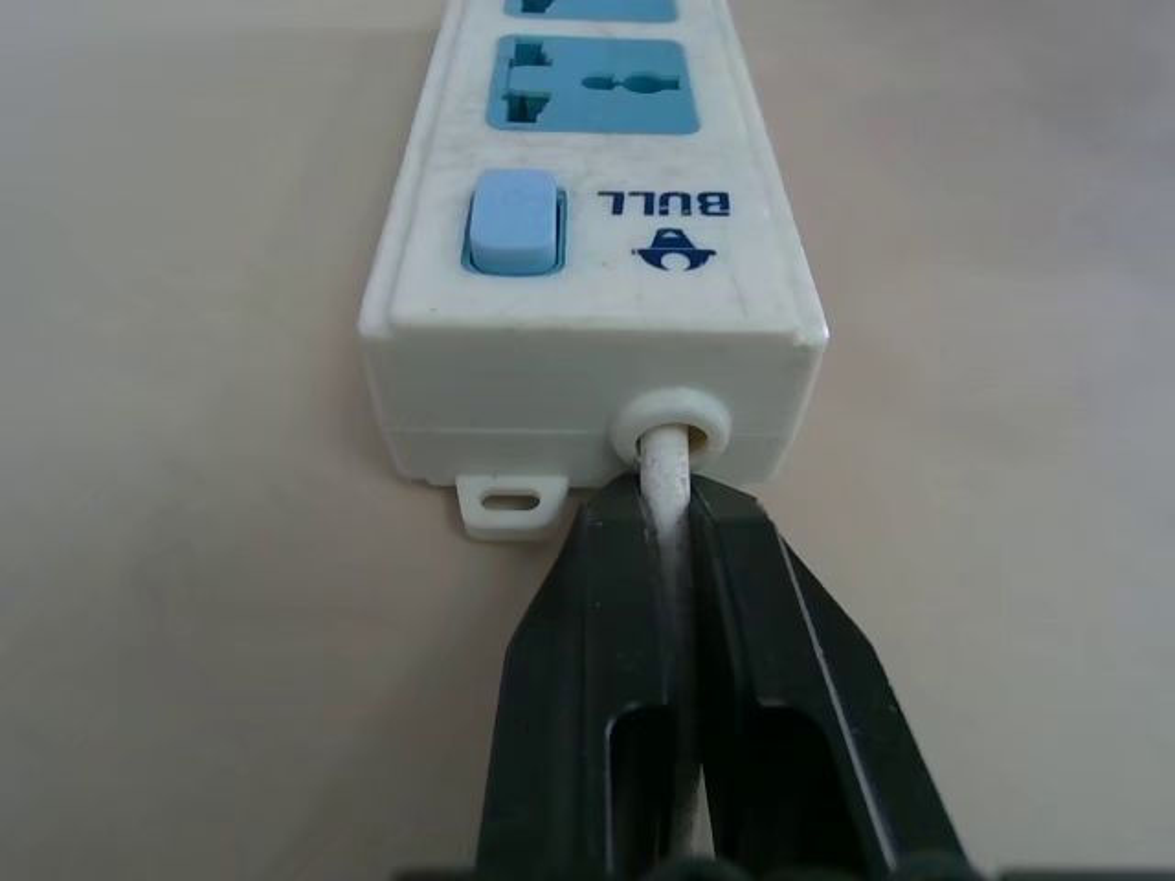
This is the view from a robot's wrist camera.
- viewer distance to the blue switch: 9.5 centimetres
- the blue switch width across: 1.2 centimetres
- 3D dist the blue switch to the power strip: 1.2 centimetres
